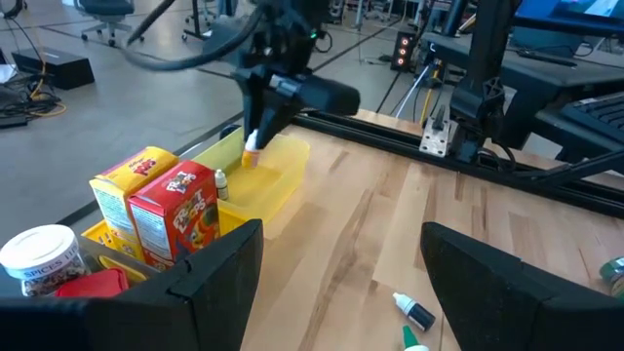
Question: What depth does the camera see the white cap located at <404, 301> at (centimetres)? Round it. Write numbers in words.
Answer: thirty-four centimetres

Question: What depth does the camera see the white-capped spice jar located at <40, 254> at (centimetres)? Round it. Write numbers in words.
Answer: twenty-three centimetres

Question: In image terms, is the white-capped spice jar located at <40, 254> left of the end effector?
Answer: yep

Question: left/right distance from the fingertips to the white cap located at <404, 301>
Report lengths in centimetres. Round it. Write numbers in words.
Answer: right by nine centimetres

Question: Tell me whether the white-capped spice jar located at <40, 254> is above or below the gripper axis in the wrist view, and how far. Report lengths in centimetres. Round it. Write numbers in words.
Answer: down by seven centimetres

